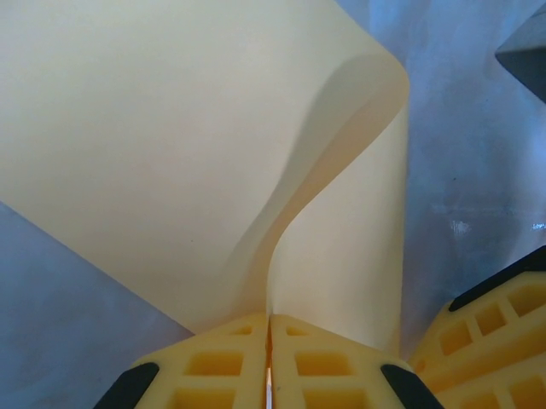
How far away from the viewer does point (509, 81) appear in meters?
0.134

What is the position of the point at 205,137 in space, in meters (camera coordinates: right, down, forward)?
(-0.016, -0.017, 0.084)

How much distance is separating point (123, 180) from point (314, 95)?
2.24 inches

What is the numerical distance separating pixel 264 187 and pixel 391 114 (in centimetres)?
5.1

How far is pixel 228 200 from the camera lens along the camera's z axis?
3.45 inches

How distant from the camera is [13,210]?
7.0 cm

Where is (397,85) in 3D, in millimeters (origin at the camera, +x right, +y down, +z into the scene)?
(43, -40, 110)

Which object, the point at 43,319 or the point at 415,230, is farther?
the point at 415,230

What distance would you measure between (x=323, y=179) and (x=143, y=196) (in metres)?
0.051

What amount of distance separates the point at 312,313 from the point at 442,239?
58 millimetres

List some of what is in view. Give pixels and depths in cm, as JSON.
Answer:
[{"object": "paper", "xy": [171, 145], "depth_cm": 8.1}]

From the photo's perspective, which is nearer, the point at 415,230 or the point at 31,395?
the point at 31,395

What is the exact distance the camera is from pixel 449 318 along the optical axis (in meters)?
0.103

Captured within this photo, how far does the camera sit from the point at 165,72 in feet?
0.263

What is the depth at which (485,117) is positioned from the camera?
0.424 feet

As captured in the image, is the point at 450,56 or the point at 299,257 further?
the point at 450,56

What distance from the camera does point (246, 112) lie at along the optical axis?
88 millimetres

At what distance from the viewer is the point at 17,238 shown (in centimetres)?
7.0
